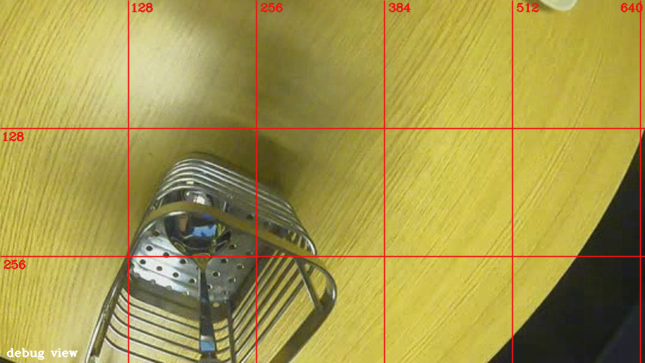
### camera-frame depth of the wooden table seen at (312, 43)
About 19.8 centimetres

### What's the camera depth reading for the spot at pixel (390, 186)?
About 23.3 centimetres

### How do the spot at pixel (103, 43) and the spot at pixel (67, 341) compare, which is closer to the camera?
The spot at pixel (103, 43)

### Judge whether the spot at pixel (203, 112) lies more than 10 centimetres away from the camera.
Yes

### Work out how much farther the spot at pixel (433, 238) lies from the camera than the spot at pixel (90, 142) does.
About 7.1 centimetres

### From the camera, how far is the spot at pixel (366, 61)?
About 20.8 centimetres

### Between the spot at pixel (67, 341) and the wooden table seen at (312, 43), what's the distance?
About 26.8 centimetres

